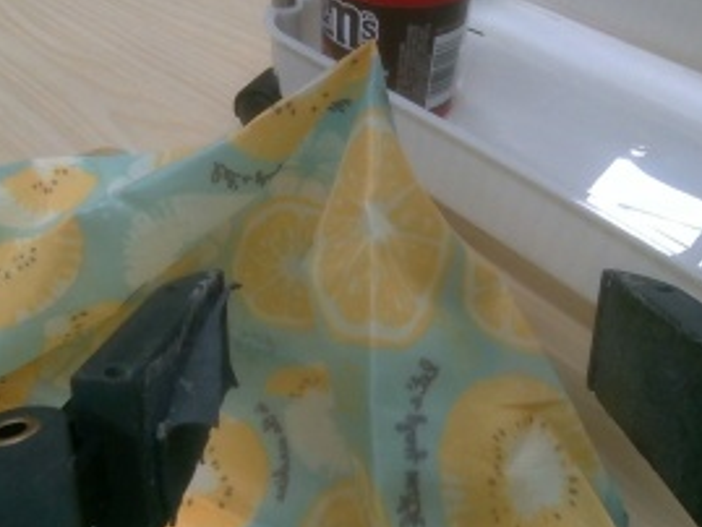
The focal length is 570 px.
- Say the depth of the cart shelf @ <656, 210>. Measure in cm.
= 26.6
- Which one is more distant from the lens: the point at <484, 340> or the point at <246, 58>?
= point at <246, 58>
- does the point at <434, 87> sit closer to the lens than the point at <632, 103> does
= yep
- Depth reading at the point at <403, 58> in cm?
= 23.4
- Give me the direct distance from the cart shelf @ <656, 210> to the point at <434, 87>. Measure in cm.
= 12.1
